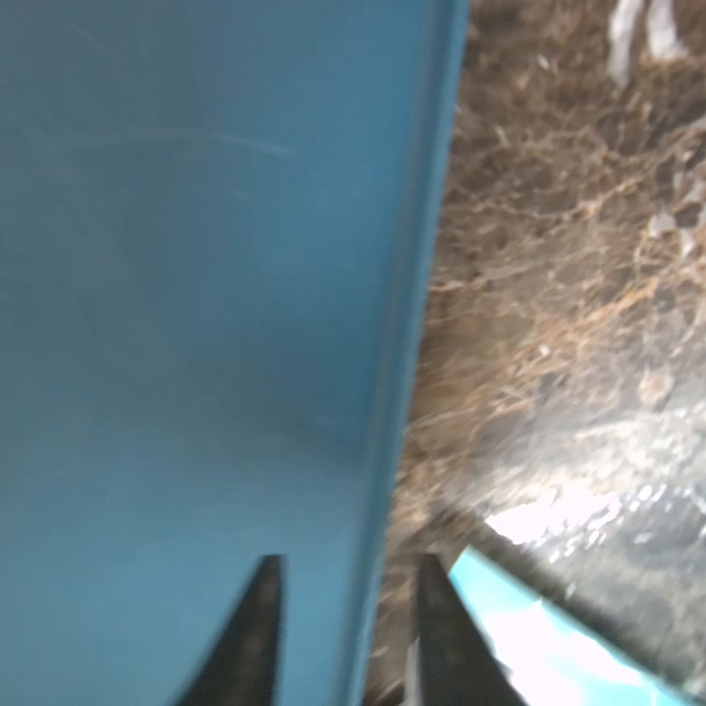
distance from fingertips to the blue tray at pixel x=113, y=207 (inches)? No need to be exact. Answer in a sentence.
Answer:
The distance separating the blue tray at pixel x=113, y=207 from the fingertips is 5 inches.
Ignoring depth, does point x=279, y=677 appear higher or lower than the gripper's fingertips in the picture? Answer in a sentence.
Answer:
In the picture, point x=279, y=677 appears lower than the gripper's fingertips.
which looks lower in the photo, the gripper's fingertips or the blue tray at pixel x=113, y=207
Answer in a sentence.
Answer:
In the photo, the gripper's fingertips appear lower than the blue tray at pixel x=113, y=207.
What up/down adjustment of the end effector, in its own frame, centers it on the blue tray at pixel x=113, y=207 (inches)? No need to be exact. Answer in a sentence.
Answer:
The up/down offset of the blue tray at pixel x=113, y=207 from the tool axis, in the tool frame, is 3 inches up.
